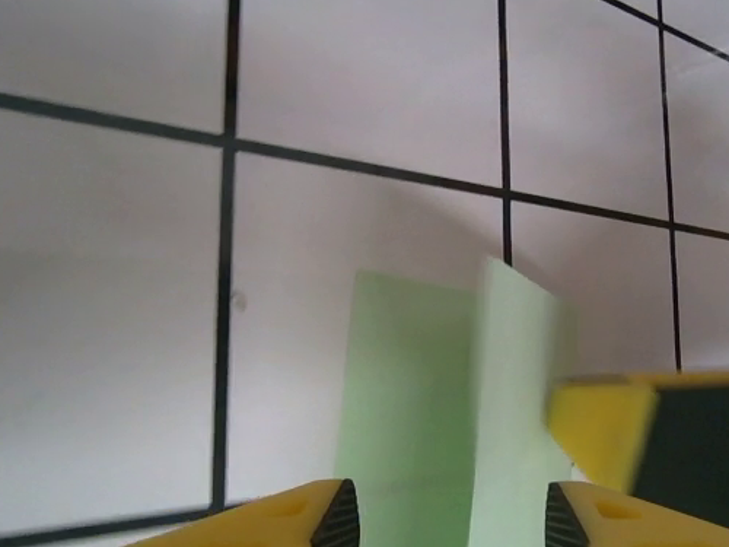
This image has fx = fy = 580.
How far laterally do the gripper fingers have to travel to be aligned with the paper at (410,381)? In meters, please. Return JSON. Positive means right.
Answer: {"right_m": -0.013}
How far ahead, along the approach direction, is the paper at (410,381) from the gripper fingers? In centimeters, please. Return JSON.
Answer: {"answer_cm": 8.5}
